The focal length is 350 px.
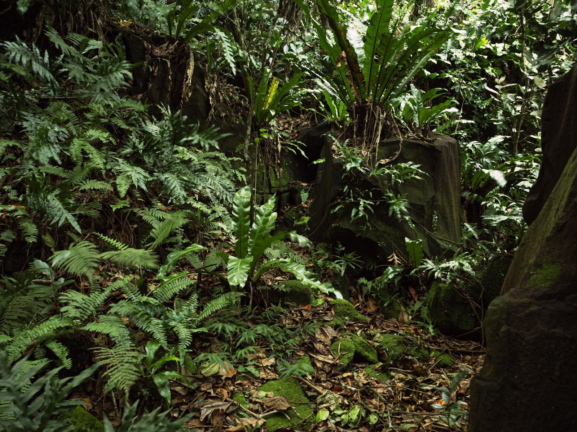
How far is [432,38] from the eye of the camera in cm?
379

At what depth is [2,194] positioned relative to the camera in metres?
2.92

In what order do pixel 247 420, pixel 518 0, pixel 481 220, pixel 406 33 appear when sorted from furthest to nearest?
pixel 481 220 → pixel 406 33 → pixel 518 0 → pixel 247 420

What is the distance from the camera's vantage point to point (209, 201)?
401cm

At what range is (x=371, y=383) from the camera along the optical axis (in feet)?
8.14

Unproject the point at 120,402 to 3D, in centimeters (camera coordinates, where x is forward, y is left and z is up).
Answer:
(203, 97, -109)

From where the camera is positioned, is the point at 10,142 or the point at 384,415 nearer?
the point at 384,415

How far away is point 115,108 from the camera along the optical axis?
147 inches

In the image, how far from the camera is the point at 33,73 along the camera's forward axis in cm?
348

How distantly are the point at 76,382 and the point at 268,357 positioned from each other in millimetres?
1398

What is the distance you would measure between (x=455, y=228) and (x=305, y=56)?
329 cm

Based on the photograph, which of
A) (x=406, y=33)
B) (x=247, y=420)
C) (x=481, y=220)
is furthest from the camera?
(x=481, y=220)

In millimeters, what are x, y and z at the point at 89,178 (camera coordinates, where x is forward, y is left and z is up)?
(3256, 1857, 348)

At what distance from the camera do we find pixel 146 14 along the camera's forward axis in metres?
4.51

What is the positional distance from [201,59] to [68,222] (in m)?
2.85

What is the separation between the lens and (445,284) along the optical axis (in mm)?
3266

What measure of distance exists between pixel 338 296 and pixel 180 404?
1.22 meters

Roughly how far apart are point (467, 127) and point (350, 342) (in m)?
5.14

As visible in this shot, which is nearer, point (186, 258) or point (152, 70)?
point (186, 258)

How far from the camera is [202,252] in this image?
3434mm

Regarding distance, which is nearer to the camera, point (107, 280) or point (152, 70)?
point (107, 280)

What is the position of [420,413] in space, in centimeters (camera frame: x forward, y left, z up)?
(214, -81, -121)

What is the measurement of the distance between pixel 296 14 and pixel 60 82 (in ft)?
8.90
